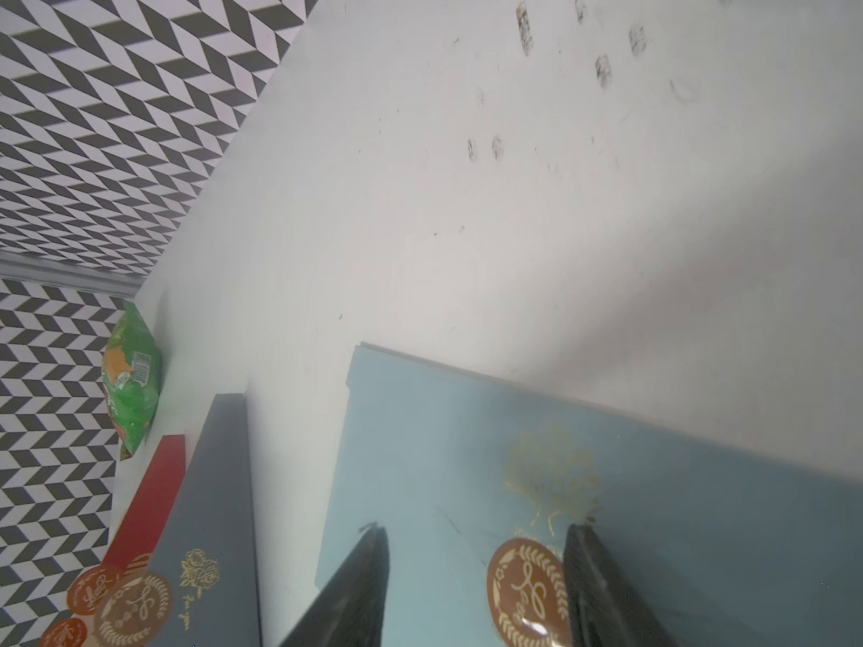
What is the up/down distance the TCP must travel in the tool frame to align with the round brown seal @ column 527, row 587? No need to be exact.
1 centimeter down
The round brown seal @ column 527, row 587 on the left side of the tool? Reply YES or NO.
NO
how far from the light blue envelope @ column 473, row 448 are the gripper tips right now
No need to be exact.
3 centimeters
